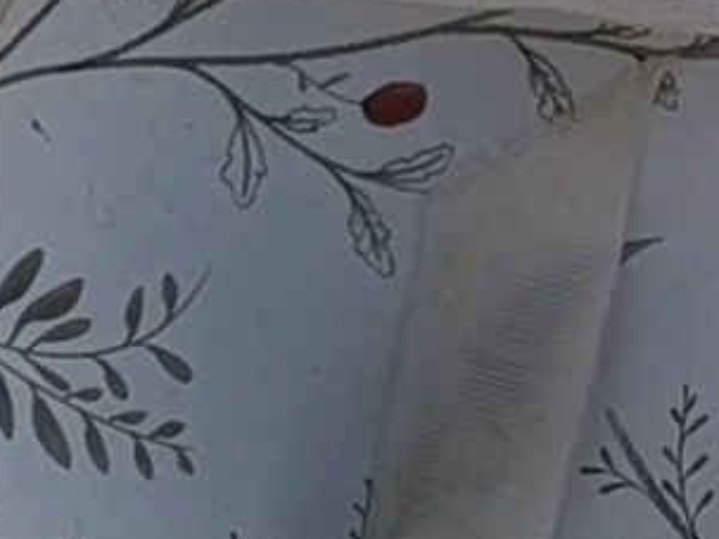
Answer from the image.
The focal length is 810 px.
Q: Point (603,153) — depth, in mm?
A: 99
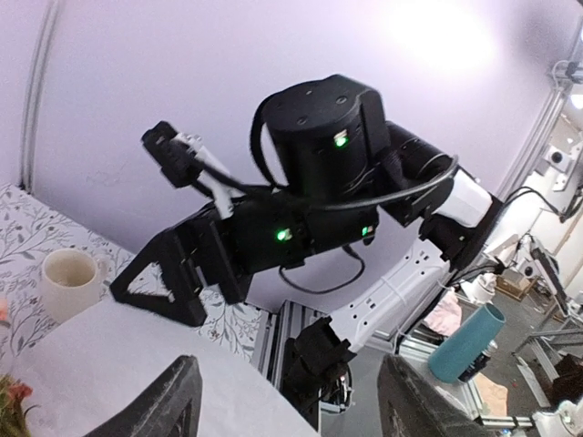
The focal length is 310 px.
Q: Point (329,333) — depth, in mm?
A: 427
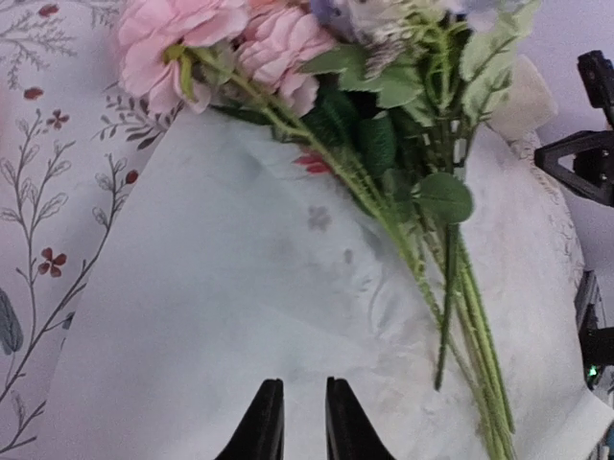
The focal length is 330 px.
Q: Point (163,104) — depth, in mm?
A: 149
